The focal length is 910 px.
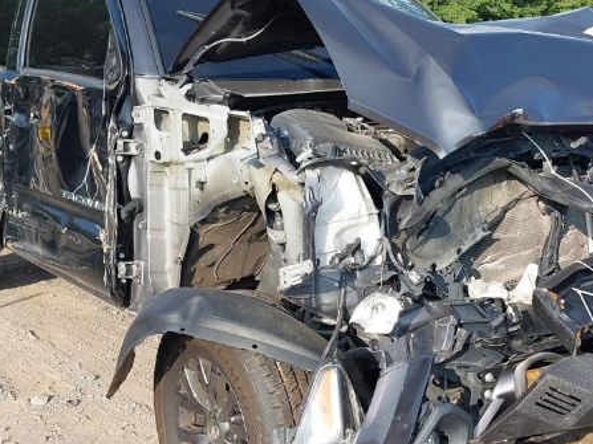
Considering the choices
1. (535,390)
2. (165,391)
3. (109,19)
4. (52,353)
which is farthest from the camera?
(52,353)

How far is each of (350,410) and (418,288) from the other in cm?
52

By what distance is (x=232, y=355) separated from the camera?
3064 mm

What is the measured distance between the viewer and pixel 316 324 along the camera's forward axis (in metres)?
3.23

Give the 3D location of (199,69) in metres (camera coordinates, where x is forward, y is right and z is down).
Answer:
(4.07, -0.42, -0.67)

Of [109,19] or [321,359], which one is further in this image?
[109,19]

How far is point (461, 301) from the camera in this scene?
2998 mm

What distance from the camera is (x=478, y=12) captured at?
49.3 meters

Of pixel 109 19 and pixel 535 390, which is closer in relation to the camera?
pixel 535 390

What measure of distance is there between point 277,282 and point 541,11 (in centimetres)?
5286

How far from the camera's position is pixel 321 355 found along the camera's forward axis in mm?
2842

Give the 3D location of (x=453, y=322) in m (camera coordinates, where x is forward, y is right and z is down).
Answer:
(2.79, 0.48, 0.31)

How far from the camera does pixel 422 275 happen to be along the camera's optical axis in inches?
121

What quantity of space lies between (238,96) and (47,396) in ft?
6.77

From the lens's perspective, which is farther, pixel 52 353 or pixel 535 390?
pixel 52 353

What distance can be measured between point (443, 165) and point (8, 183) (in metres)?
2.60

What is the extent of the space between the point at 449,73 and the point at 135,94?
4.64 ft

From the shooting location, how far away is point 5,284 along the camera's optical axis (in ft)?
22.3

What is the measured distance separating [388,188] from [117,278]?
146 cm

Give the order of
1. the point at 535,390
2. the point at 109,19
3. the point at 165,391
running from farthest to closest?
the point at 109,19
the point at 165,391
the point at 535,390

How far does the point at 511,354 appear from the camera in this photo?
2939 millimetres

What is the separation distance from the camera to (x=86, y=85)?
424 centimetres

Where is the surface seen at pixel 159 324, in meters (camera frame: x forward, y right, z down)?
(3.19, -0.47, 0.36)
